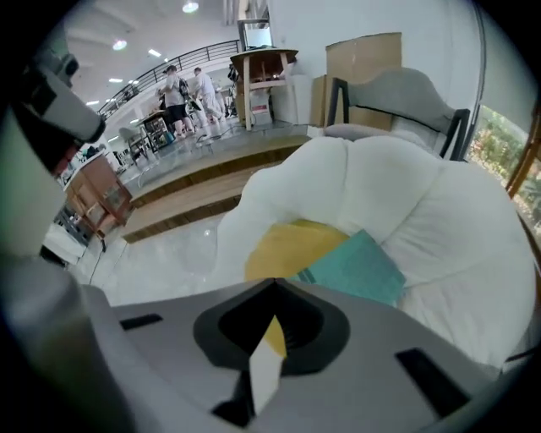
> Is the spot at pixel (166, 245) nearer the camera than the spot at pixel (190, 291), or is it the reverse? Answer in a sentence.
Looking at the spot at pixel (166, 245) and the spot at pixel (190, 291), what sits nearer the lens is the spot at pixel (190, 291).
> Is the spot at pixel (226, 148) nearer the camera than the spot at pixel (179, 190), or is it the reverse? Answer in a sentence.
Looking at the spot at pixel (226, 148) and the spot at pixel (179, 190), what sits nearer the lens is the spot at pixel (179, 190).
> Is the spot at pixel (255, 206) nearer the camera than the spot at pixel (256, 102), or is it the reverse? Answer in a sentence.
Looking at the spot at pixel (255, 206) and the spot at pixel (256, 102), what sits nearer the lens is the spot at pixel (255, 206).
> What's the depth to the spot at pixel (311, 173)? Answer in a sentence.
Along the camera's viewing axis, the spot at pixel (311, 173) is 363 millimetres out.
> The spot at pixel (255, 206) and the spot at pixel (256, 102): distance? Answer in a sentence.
A straight line from the spot at pixel (255, 206) to the spot at pixel (256, 102) would be 1661 millimetres long.
